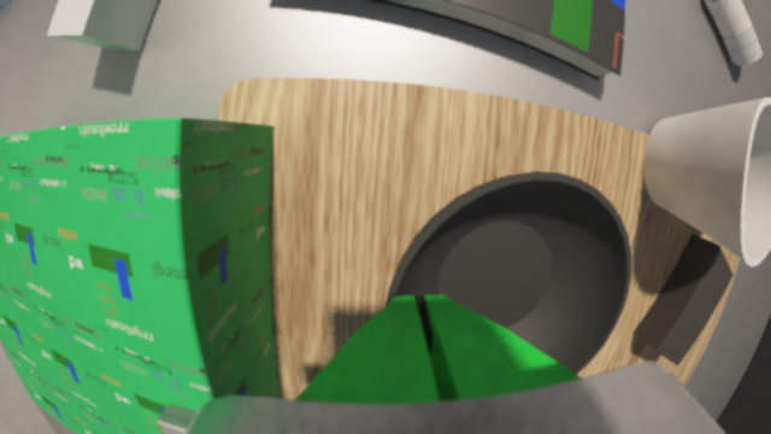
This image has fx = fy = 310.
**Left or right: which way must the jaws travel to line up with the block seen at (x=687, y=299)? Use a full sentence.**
Relative to my fingers, the block seen at (x=687, y=299) is on my right.

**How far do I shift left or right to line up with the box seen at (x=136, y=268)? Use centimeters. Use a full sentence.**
Measured sideways from the fingers, the position of the box seen at (x=136, y=268) is 8.1 cm to the left.

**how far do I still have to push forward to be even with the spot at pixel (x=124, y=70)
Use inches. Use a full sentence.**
The approach depth from the fingertips to the spot at pixel (x=124, y=70) is about 1.9 in.

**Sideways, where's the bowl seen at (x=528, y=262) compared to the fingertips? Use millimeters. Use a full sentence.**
The lateral offset of the bowl seen at (x=528, y=262) from the gripper fingertips is 60 mm to the right.

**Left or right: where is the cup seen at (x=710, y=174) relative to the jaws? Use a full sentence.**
Relative to the gripper, the cup seen at (x=710, y=174) is on the right.

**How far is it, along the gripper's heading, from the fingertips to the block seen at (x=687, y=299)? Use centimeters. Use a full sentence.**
The approach-axis offset between the TCP and the block seen at (x=687, y=299) is 2.6 cm.

